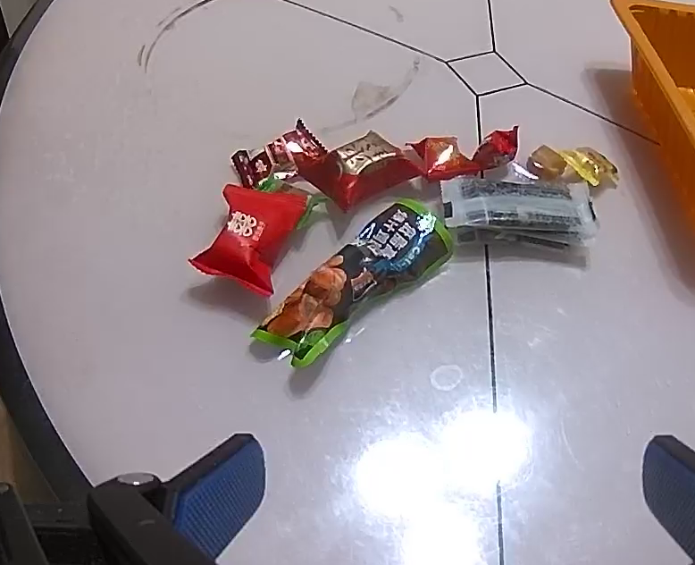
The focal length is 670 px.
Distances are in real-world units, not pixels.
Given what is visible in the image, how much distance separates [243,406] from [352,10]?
0.355 meters

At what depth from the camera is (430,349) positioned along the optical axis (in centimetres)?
33.6

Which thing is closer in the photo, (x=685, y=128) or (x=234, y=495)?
(x=234, y=495)

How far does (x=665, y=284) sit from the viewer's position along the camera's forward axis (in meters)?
0.360

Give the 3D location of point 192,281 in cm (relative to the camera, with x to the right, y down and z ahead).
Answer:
(-8.6, -0.1, 36.1)

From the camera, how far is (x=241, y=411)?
316 mm

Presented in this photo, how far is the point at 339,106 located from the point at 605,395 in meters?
0.259

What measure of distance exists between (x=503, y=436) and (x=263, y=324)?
128mm

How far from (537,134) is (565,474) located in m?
0.240

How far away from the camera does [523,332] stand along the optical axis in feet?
1.122

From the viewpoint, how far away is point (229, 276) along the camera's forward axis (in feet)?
1.117

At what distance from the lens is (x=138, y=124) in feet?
1.434

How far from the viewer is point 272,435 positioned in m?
0.309

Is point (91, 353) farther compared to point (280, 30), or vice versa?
point (280, 30)

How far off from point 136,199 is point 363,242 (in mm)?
151

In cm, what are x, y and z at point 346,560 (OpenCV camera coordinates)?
(-0.4, 12.1, 27.4)

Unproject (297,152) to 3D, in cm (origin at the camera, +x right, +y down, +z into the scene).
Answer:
(-3.1, -7.8, 39.5)

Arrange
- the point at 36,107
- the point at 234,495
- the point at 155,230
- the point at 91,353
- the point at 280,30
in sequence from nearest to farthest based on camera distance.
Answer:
the point at 234,495 < the point at 91,353 < the point at 155,230 < the point at 36,107 < the point at 280,30

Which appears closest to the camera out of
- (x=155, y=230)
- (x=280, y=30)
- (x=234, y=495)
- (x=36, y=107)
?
(x=234, y=495)

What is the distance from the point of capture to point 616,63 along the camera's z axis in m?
0.491

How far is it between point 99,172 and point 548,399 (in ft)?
1.007

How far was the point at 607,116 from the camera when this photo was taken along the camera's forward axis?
0.449m
